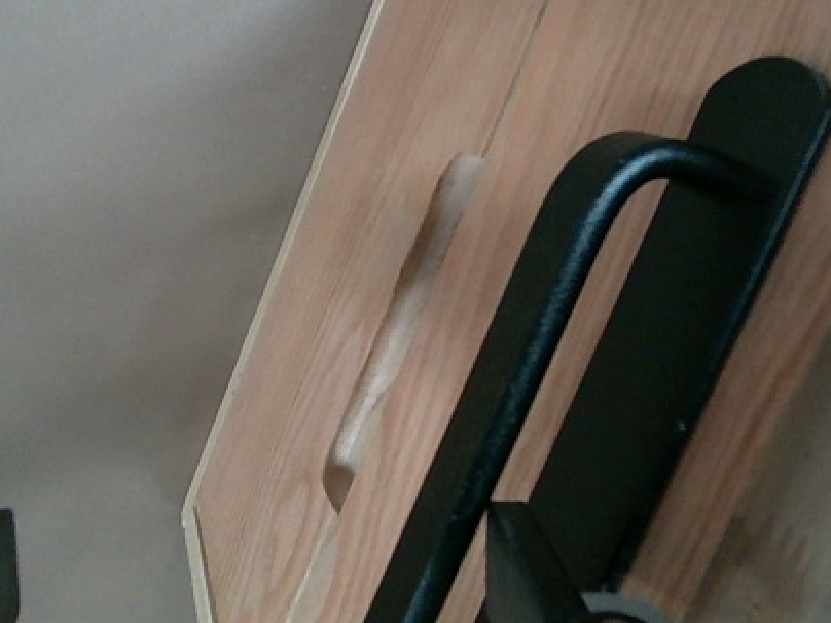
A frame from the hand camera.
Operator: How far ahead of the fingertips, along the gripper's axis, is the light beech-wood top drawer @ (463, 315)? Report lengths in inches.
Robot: 2.4 inches forward.
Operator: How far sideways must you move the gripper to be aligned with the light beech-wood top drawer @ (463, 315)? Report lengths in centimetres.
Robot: Best guess: 5.7 centimetres right.
